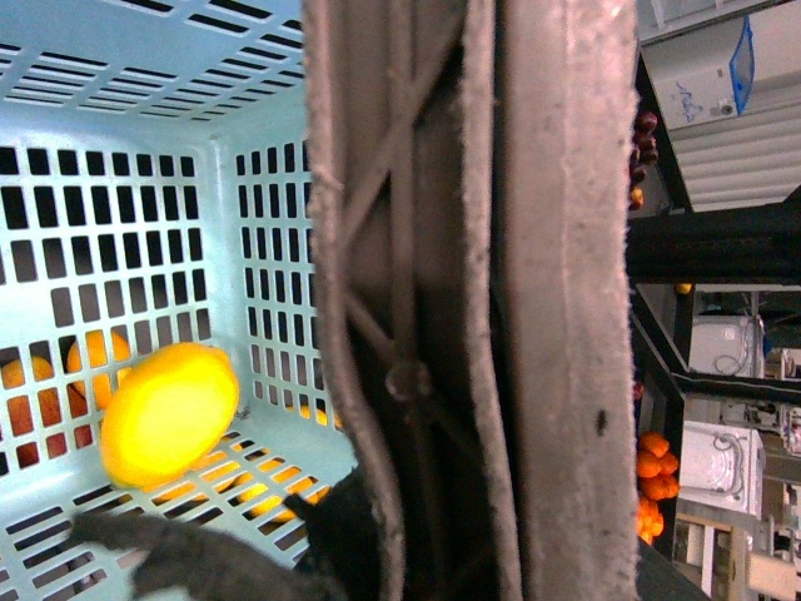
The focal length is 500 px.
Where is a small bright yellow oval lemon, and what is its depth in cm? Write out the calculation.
Position in the image: (173, 407)
Opposite edges: (130, 372), (202, 456)
Size in the image = sqrt((202 - 130)^2 + (456 - 372)^2) = 111 px
Physical size ≈ 6.6 cm
Depth = focal length * physical size / size in the image = 500 * 6.6 / 111 = 29.7 cm
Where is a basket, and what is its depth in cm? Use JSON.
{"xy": [154, 165], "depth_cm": 30.2}
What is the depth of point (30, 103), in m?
0.24
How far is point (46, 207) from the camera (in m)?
0.29
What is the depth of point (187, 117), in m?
0.29
